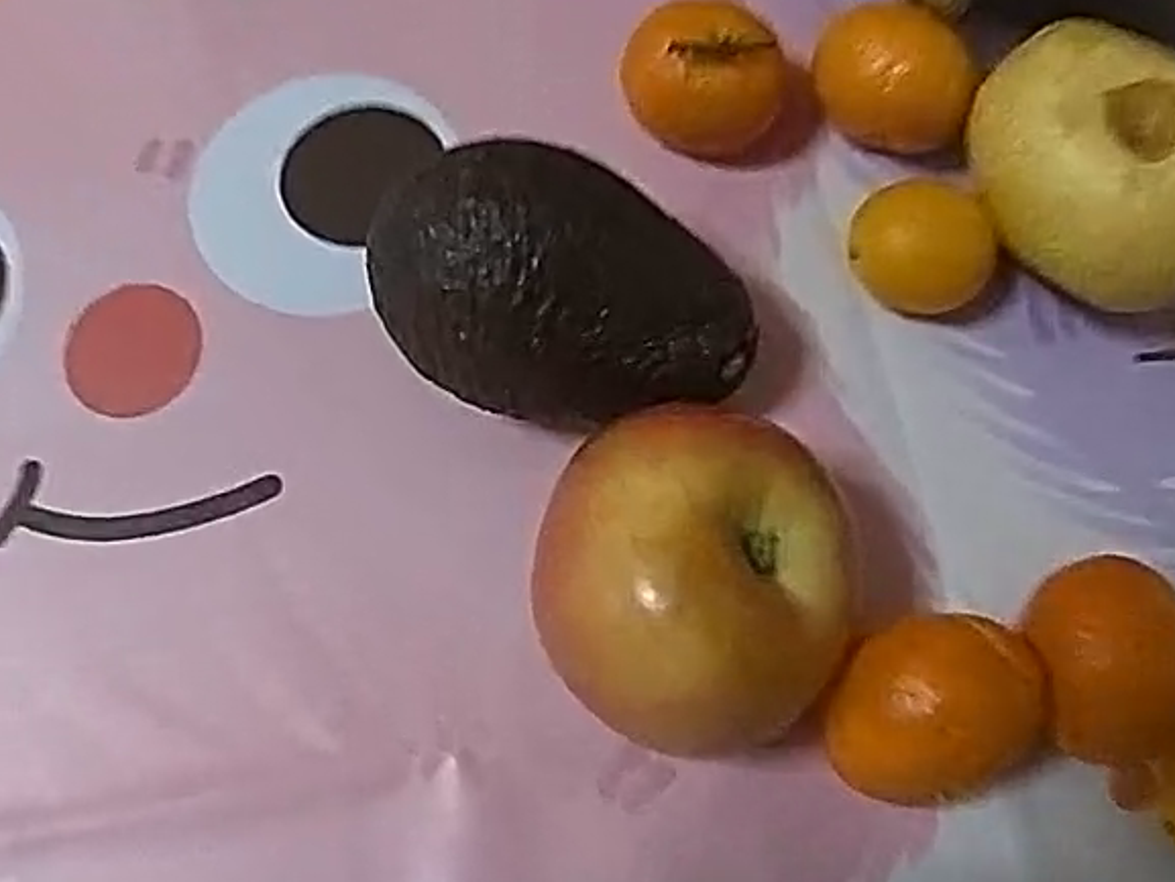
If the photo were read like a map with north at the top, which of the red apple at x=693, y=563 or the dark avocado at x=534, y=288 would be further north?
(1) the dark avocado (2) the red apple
(1) the dark avocado

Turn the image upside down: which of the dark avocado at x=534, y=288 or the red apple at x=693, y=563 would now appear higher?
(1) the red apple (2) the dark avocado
(1) the red apple

